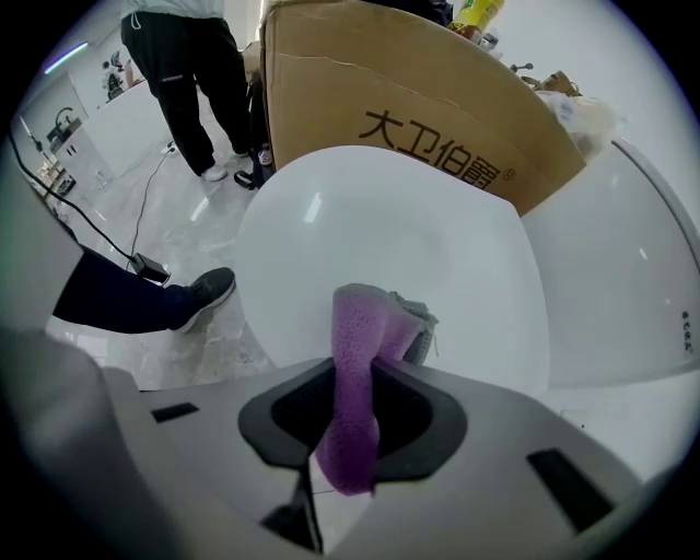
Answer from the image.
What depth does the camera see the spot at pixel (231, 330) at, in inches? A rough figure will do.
18 in
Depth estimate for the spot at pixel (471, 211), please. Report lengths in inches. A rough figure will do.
9 in
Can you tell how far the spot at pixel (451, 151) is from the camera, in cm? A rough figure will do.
28 cm
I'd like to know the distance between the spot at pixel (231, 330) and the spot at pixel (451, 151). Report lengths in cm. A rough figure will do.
77 cm
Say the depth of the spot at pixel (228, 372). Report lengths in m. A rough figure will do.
0.40 m
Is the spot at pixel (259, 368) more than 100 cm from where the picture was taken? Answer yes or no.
No
